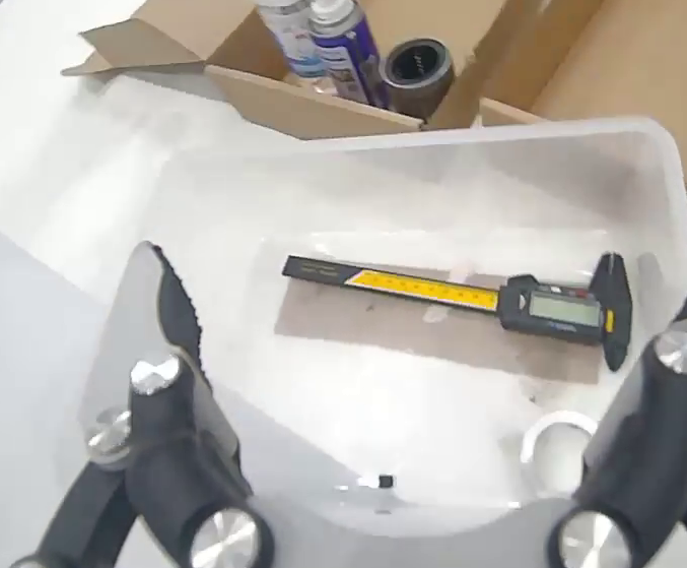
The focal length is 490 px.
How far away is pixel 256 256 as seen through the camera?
1.282ft

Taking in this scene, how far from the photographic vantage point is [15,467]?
50.40 inches

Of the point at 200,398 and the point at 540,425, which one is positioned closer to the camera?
the point at 200,398

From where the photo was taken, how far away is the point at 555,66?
0.356 m

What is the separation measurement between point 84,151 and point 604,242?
1.634 ft

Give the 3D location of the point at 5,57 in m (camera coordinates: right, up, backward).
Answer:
(-0.452, 0.300, -0.664)

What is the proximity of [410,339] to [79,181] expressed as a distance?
37.6 centimetres

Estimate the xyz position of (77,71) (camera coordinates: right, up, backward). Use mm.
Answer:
(-290, 230, -541)

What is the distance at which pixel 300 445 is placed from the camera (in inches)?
12.63

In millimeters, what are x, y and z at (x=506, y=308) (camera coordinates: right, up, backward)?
(99, -16, -289)

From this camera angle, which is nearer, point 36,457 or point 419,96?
point 419,96

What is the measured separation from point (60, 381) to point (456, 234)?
131.0 cm

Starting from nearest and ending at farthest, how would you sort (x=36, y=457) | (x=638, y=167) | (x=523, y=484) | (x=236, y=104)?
(x=638, y=167) < (x=523, y=484) < (x=236, y=104) < (x=36, y=457)

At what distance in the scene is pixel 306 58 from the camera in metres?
0.391

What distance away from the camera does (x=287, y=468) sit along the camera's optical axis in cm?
31.8

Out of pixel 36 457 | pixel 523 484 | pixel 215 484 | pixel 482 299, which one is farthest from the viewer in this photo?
pixel 36 457

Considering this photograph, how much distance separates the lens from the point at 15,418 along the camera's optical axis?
52.98 inches

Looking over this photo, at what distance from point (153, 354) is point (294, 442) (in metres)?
0.244

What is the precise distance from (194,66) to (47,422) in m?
1.134

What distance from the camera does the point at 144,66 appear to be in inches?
21.37

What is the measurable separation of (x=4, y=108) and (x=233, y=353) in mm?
485

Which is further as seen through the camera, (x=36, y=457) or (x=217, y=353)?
(x=36, y=457)

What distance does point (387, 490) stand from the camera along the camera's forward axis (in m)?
0.294
